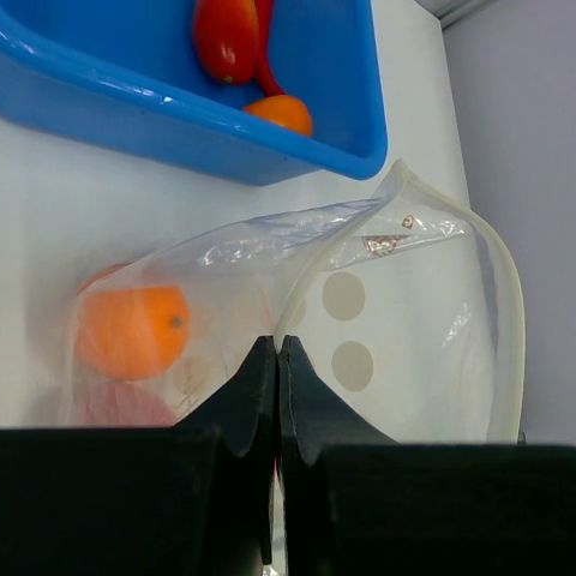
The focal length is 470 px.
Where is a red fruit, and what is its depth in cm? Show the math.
Position in the image: (225, 29)
Edge pixels: (193, 42), (258, 42)
Size in pixels = 258 - 193 = 65 px
True size ≈ 5.8 cm
Depth = focal length * true size / size in pixels = 470 * 5.8 / 65 = 41.9 cm
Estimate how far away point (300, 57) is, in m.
0.448
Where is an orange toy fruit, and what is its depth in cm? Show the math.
Position in the image: (286, 111)
Edge pixels: (259, 100), (312, 122)
Size in pixels = sqrt((312 - 259)^2 + (122 - 100)^2) = 57 px
True size ≈ 4.9 cm
Depth = focal length * true size / size in pixels = 470 * 4.9 / 57 = 40.4 cm
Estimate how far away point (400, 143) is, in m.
0.645
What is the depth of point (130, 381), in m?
0.223
